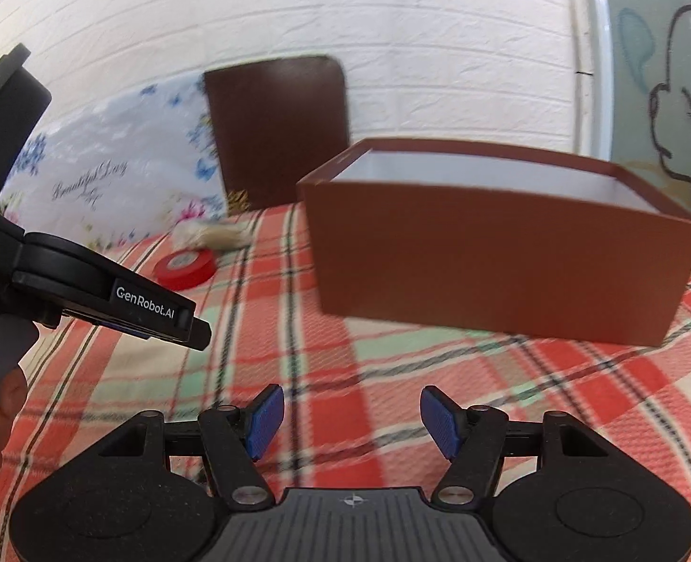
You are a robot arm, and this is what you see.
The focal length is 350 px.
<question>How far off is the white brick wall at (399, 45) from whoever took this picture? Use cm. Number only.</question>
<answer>47</answer>
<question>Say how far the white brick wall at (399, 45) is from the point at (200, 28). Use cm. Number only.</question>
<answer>31</answer>
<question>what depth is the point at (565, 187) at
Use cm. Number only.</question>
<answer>30</answer>
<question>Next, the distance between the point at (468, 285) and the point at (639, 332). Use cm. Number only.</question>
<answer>14</answer>
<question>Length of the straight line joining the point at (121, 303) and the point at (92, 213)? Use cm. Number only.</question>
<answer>53</answer>
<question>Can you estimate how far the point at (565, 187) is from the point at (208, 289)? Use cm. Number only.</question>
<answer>38</answer>
